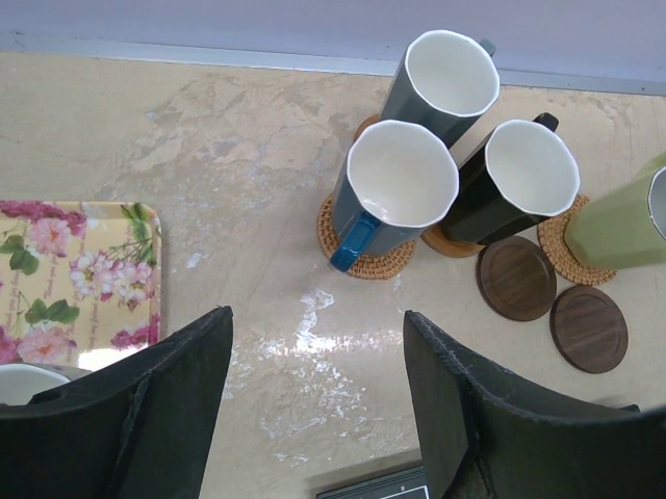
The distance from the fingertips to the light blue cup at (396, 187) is one hundred seventy-one millimetres.
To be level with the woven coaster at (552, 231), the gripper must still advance two hundred twenty-eight millimetres.
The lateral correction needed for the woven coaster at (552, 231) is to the right.
